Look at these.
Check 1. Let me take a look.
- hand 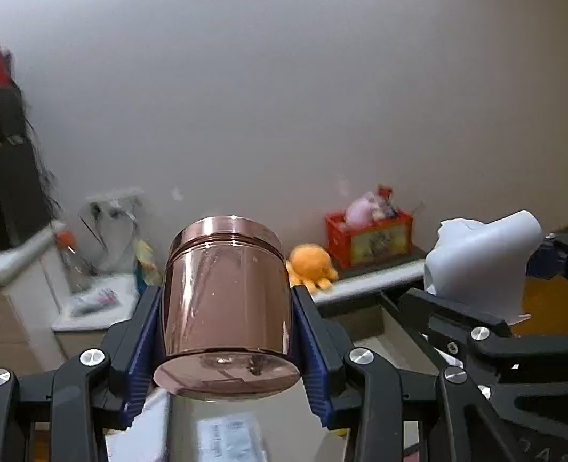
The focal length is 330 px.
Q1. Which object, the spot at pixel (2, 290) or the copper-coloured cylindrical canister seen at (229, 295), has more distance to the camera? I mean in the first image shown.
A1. spot at pixel (2, 290)

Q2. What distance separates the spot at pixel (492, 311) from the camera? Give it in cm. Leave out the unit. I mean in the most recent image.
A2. 11.1

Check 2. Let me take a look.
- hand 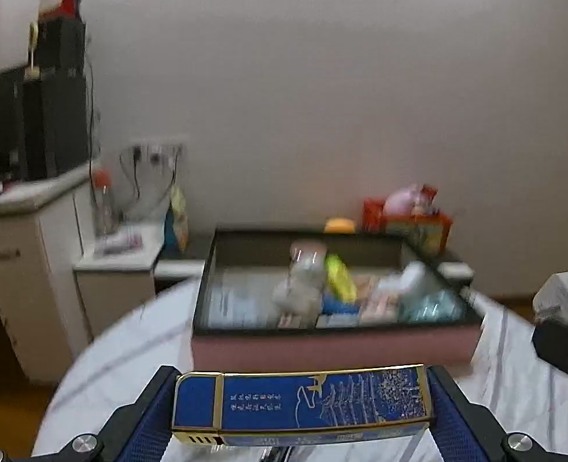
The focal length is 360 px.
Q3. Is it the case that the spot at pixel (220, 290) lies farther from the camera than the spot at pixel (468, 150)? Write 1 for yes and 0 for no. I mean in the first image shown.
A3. 0

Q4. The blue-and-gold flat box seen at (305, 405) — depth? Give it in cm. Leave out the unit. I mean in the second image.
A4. 9.0

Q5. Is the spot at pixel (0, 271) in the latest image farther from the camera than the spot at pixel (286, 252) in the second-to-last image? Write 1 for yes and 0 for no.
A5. 0

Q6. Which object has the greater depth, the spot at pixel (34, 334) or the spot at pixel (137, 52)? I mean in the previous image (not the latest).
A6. spot at pixel (137, 52)

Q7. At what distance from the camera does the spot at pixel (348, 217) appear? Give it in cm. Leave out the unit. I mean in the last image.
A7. 149.5

